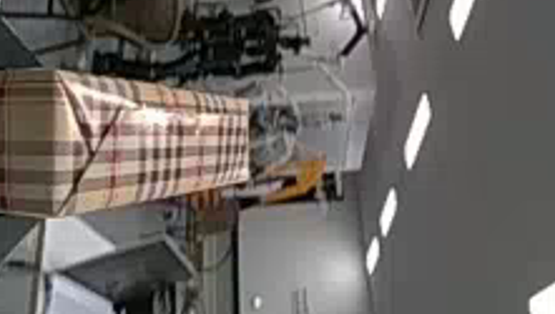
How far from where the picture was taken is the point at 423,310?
16.938ft

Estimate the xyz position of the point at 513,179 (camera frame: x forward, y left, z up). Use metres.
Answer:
(3.448, -1.474, -0.139)

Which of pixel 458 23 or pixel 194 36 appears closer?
pixel 194 36

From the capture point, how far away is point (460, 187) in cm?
425.0

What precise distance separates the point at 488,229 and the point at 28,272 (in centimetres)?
340.7

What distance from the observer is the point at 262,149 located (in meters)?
5.00

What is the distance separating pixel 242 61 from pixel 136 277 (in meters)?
2.21

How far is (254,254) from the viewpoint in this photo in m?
6.93

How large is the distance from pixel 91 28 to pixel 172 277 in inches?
45.14

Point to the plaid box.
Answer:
[38,141]

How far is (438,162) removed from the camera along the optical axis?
4697 mm

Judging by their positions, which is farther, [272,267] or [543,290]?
[272,267]

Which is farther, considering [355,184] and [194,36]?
[355,184]

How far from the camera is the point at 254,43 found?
10.446ft

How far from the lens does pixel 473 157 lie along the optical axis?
4.02 m

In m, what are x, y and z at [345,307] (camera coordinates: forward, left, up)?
(6.800, -0.828, -1.851)

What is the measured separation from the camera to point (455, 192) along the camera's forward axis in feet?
14.31

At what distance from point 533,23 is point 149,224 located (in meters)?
2.97
